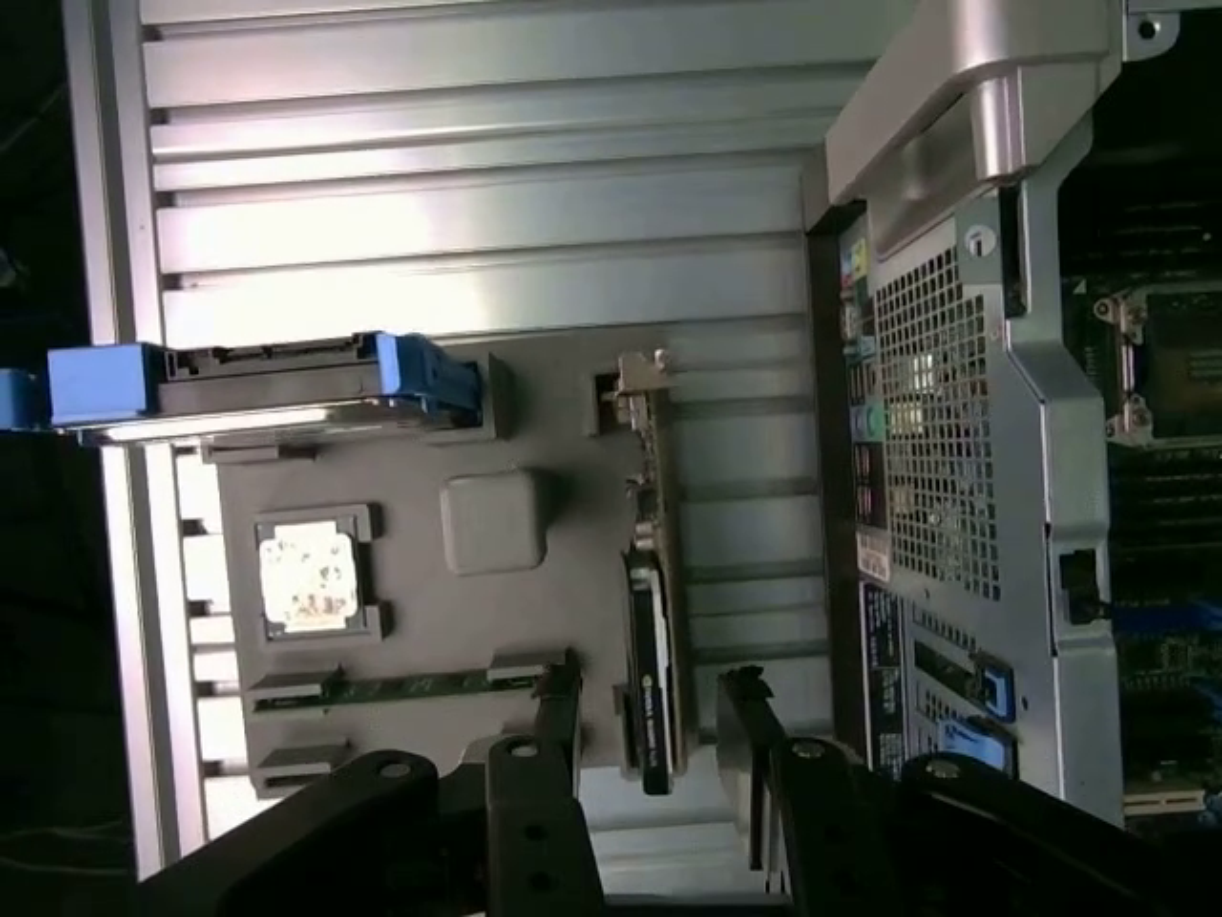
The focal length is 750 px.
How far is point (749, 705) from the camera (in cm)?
13.4
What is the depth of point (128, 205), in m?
0.363
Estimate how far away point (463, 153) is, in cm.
35.9
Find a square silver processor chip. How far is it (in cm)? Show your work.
Pixel: (308, 558)
Edge pixels: (304, 524), (313, 631)
Apparent size = √((313 − 304)² + (631 − 524)²) = 107 px
Physical size ≈ 4.9 cm
Distance from the camera = focal length × physical size / apparent size = 750 × 4.9 / 107 = 34.3 cm
